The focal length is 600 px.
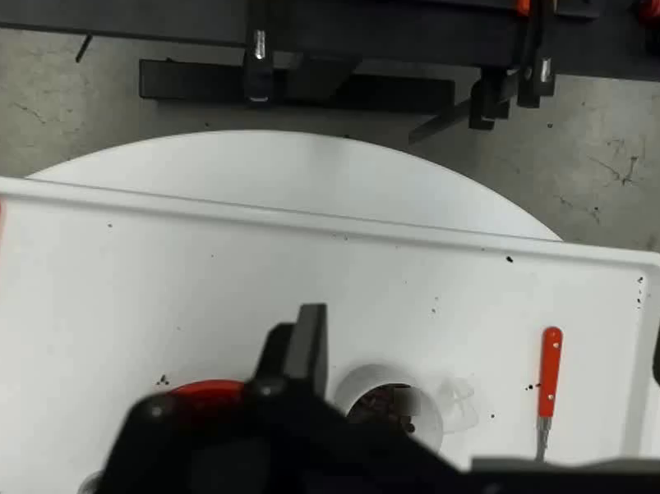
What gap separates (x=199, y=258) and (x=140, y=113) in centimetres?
83.0

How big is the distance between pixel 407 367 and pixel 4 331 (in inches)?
13.45

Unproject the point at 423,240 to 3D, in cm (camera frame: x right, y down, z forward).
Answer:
(8.3, -0.5, 53.0)

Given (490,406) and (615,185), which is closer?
(490,406)

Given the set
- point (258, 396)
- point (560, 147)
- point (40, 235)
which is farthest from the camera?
point (560, 147)

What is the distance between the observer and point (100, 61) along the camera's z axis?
1247mm

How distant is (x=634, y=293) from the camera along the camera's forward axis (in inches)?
22.71

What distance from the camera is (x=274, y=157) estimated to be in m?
0.536

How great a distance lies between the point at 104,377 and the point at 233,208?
0.179 m

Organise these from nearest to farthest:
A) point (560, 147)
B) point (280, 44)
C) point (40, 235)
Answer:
point (280, 44) → point (40, 235) → point (560, 147)

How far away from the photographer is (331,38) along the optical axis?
0.459m

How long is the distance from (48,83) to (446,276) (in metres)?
1.011

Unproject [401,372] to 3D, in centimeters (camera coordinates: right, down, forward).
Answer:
(6.7, 11.6, 55.4)

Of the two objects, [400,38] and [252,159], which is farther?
[252,159]

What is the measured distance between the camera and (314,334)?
13.8cm

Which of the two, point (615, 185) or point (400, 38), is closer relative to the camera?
point (400, 38)

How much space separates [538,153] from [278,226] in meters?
1.006

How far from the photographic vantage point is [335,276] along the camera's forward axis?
1.781ft

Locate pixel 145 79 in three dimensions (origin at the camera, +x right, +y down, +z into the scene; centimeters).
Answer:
(-36.3, -33.2, 123.4)

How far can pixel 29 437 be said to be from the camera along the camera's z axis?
1.702 feet

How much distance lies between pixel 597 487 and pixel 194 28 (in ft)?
1.448

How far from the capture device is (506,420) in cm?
56.8

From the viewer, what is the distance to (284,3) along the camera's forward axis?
1.475ft
